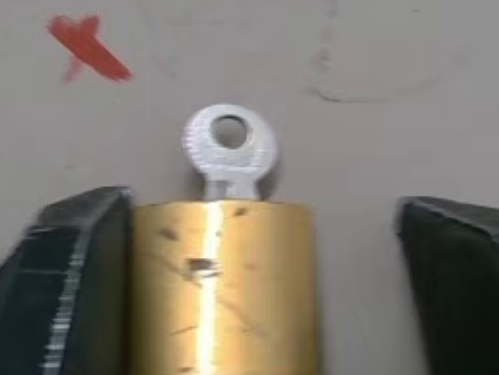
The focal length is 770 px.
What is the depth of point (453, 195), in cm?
10.3
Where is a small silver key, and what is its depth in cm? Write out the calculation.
Pixel: (233, 171)
Opposite edges: (185, 151), (276, 151)
Apparent size = 276 - 185 = 91 px
Physical size ≈ 1.3 cm
Distance from the camera = focal length * physical size / apparent size = 770 * 1.3 / 91 = 11.0 cm
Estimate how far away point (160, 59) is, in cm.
11.3
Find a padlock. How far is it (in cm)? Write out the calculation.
Pixel: (226, 269)
Opposite edges: (133, 327), (317, 327)
Apparent size = 317 - 133 = 184 px
Physical size ≈ 2.3 cm
Distance from the camera = focal length * physical size / apparent size = 770 * 2.3 / 184 = 9.6 cm
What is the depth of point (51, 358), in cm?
6.6
